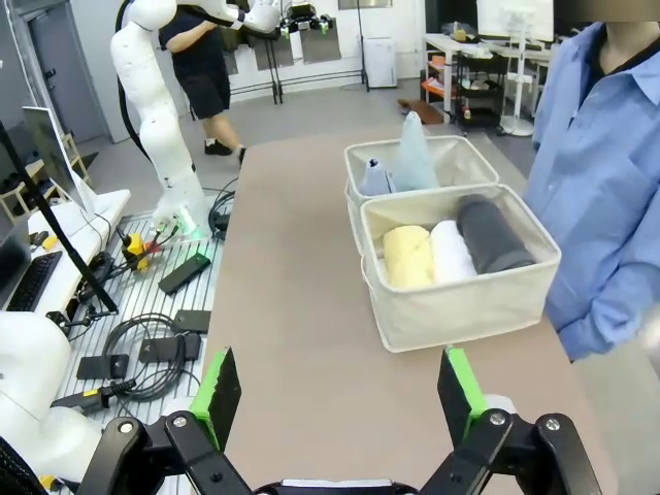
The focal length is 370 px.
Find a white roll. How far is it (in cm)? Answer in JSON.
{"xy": [453, 251], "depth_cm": 60.3}
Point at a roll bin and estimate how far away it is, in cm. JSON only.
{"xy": [464, 310], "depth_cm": 51.0}
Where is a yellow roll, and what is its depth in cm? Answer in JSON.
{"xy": [409, 257], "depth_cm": 60.3}
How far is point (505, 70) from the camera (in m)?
2.68
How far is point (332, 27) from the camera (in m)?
3.67
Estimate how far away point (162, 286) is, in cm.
93.2
